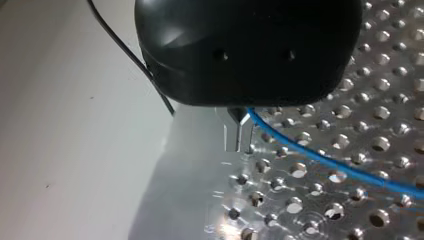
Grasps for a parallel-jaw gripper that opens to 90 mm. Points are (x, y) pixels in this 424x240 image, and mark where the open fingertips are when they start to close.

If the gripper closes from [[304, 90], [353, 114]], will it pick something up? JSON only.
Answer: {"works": false, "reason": "misses"}

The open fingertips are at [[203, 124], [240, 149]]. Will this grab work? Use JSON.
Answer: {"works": false, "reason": "misses"}

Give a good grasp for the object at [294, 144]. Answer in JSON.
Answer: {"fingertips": [[256, 121], [308, 158]]}

